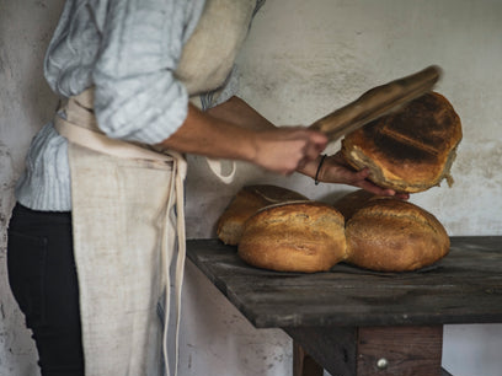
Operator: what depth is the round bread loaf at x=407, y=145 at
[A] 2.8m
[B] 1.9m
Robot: [B] 1.9m
